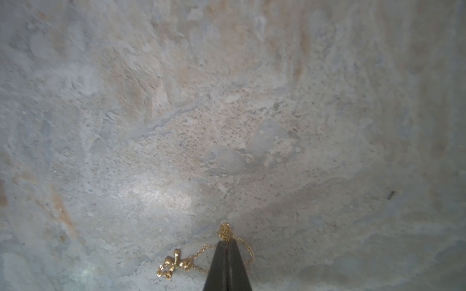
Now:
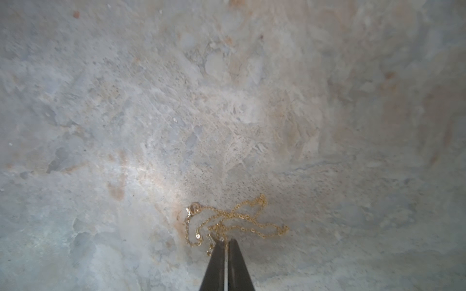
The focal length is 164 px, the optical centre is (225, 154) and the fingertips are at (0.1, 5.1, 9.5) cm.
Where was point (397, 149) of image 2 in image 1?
[252, 73]
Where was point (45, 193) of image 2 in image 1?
out of view
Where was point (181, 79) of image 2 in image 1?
[15, 70]
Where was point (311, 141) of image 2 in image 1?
[157, 93]
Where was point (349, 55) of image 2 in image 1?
out of view
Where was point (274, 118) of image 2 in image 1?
[113, 80]
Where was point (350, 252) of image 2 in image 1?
[242, 203]
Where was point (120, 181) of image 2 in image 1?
[0, 188]
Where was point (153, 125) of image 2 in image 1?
[7, 124]
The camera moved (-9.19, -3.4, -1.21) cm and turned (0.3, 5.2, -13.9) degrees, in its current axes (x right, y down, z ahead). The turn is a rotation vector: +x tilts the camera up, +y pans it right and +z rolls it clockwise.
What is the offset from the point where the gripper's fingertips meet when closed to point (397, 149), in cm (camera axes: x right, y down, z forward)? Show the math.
Match in image 1: (252, 73)
Lens distortion: small
Without the rotation = (252, 73) rotated by (-0.3, -5.2, 13.9) degrees = (255, 82)
Disparity in x = 255 - 397 = -142 px
Pixels from centre = 255 - 225 = 30 px
Depth = (focal length * move right - pixels from centre * move ahead) / disparity = (164 * (-9.19) - 30 * (-1.21)) / (-142) = (-1507.16 - (-36.3)) / (-142) = -1470.86 / (-142) = 10.4 cm
Right of the camera = (x - centre x) * depth / focal length = (397 - 225) * 10.4 / 164 = 10.9 cm
Down from the camera = (y - centre y) * depth / focal length = (149 - 154) * 10.4 / 164 = -0.3 cm
From the fingertips = (right, down, depth) - fingertips = (10.9, -0.3, 10.4) - (0.1, 5.1, 9.5) = (10.8, -5.4, 0.9) cm
Between the fingers? no
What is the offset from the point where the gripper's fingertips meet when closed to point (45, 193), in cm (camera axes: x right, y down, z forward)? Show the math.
Match in image 1: out of view, so can't triangulate
Depth by eye ~ 10.8 cm
Right of the camera ~ -12.0 cm
Down from the camera ~ 2.4 cm
From the fingertips = (right, down, depth) - fingertips = (-12.0, 2.4, 10.8) - (0.1, 5.1, 9.5) = (-12.1, -2.7, 1.3) cm
Between the fingers? no
